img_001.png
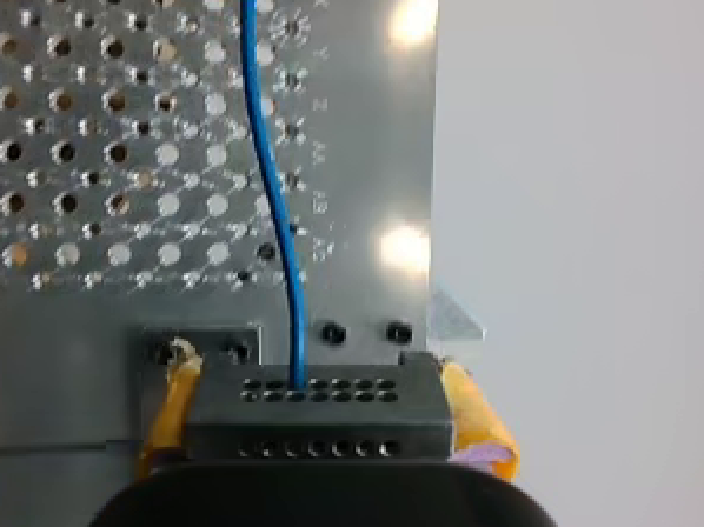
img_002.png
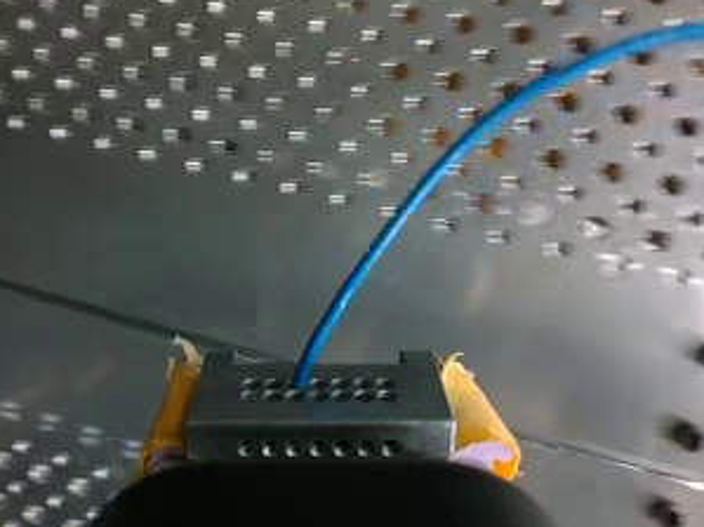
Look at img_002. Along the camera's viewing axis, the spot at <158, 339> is 29 cm out.
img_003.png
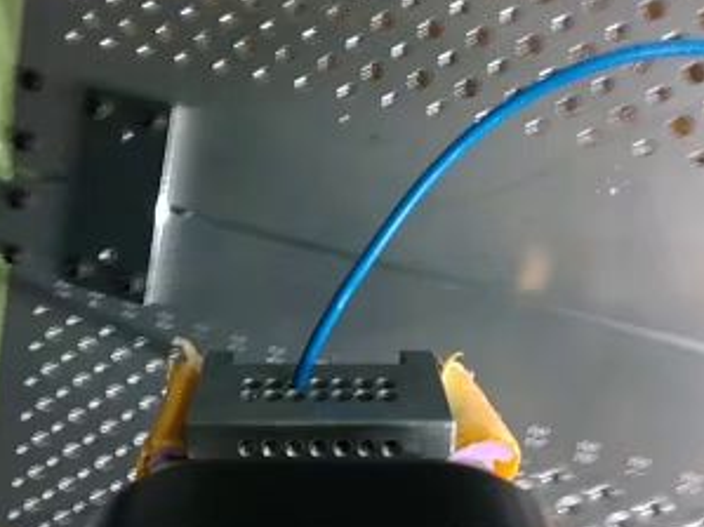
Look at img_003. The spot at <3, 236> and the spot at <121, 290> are 8 cm apart.
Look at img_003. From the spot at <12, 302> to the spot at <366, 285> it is 19 cm.
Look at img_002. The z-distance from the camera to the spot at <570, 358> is 26 cm.
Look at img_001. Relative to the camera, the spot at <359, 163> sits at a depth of 30 cm.
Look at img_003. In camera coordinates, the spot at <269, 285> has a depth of 33 cm.
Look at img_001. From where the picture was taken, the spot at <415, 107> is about 31 cm away.
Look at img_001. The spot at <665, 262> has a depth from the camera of 34 cm.
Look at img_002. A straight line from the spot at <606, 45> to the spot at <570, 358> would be 11 cm long.
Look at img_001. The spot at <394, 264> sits 31 cm from the camera.
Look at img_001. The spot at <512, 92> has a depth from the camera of 32 cm.
